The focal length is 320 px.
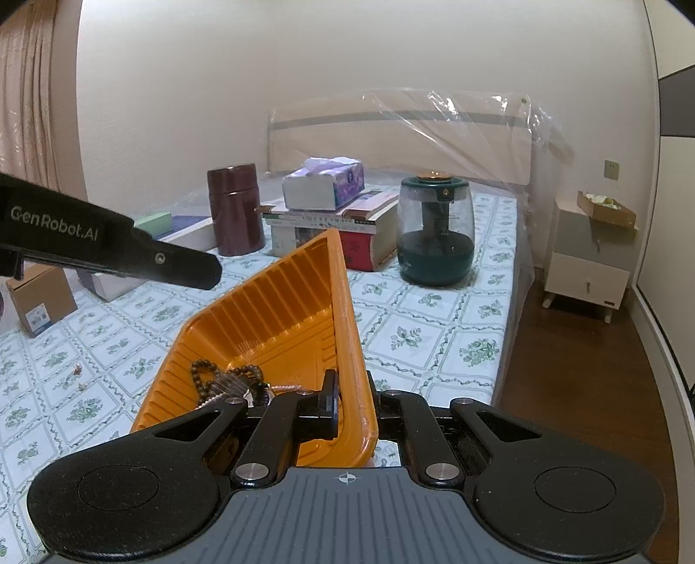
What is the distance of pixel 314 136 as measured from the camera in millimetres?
1717

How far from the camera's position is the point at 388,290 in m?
0.471

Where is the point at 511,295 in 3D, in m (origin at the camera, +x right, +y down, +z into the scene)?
(0.239, -0.006, 0.431)

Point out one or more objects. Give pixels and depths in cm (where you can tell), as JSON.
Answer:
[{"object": "maroon canister", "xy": [234, 208], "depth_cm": 61.3}, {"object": "nightstand", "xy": [590, 260], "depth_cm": 108.0}, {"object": "patterned bedsheet", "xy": [434, 329], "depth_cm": 37.9}, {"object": "cardboard box", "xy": [39, 299]}, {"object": "tissue box", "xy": [323, 186], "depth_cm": 48.7}, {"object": "dark green jar", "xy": [434, 234], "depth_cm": 44.2}]

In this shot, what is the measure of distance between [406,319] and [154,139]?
1494 mm

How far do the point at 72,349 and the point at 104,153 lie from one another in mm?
1154

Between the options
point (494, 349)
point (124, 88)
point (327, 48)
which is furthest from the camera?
point (327, 48)

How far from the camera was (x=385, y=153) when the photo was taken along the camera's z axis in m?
1.556

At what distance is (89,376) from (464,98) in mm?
1700

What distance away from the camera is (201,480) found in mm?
51

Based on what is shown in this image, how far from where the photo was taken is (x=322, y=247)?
1.017 feet

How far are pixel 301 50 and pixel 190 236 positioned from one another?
1648mm

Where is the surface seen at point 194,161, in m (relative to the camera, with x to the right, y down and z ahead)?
(-0.795, -0.724, 1.453)

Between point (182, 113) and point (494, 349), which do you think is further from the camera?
point (182, 113)

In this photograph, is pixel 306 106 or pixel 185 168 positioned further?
pixel 306 106

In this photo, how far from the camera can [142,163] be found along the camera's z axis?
1188 millimetres

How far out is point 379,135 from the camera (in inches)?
60.70

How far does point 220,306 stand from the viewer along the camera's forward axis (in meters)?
0.332
